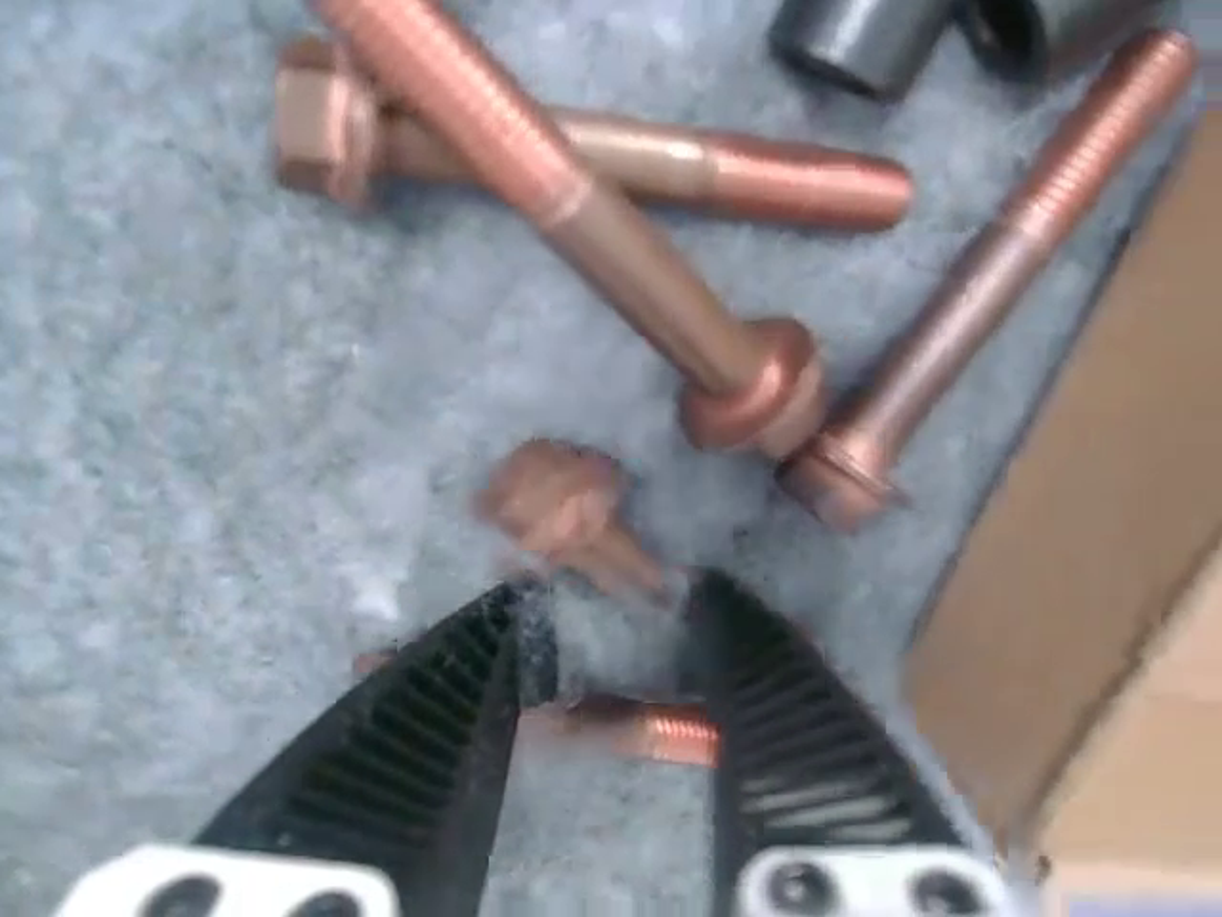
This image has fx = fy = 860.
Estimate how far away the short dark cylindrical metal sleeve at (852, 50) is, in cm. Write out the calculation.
True size ≈ 1.7 cm
Edges: (774, 50), (930, 50)
Apparent size = 930 − 774 = 156 px
Distance from the camera = focal length × true size ÷ apparent size = 860 × 1.7 ÷ 156 = 9.4 cm
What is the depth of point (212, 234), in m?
0.099
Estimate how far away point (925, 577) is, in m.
0.142
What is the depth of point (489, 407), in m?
0.114
